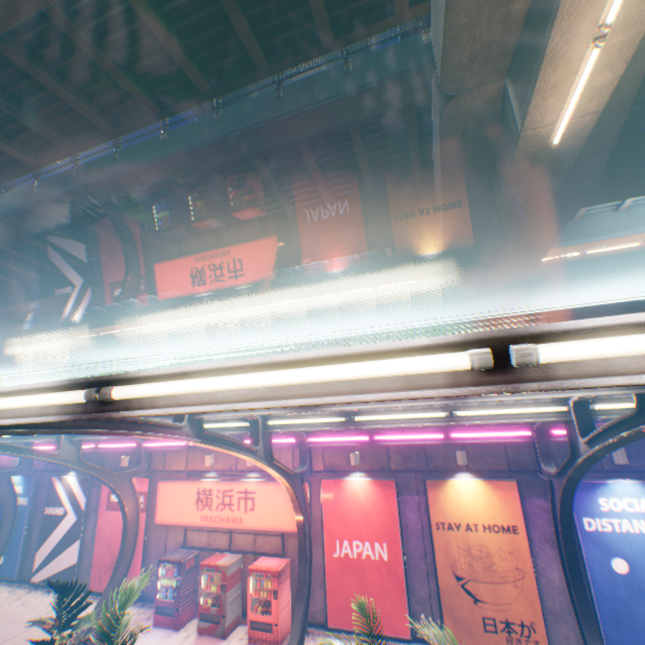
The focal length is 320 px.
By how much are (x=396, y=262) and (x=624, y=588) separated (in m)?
14.4

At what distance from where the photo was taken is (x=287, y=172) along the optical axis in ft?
40.3

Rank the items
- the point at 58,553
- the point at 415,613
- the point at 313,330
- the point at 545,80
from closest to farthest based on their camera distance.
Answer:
the point at 545,80 < the point at 415,613 < the point at 58,553 < the point at 313,330

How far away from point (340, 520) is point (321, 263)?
13205mm

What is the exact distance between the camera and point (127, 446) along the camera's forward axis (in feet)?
44.6

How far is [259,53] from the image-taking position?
26.1 feet

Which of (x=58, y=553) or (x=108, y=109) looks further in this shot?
(x=58, y=553)

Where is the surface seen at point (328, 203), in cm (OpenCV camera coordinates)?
(23, -493, 1331)

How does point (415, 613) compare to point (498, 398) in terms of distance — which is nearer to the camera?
point (498, 398)

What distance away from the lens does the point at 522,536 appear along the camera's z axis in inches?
367

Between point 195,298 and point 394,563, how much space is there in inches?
725

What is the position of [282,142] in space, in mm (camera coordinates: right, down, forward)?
(-1327, -5996, 10750)

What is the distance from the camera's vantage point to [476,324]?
779 inches

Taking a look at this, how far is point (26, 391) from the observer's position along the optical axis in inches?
93.7

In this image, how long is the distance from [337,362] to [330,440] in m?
10.0

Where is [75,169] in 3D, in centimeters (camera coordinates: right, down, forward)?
(-1093, -675, 1425)

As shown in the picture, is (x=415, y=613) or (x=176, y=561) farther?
(x=176, y=561)

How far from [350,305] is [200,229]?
22.1 m

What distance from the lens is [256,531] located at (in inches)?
470

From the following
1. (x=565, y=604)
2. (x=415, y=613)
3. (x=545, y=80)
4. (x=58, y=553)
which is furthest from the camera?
(x=58, y=553)

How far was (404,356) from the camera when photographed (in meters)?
1.57

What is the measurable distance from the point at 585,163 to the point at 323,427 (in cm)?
1038

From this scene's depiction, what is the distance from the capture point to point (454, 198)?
10305 millimetres
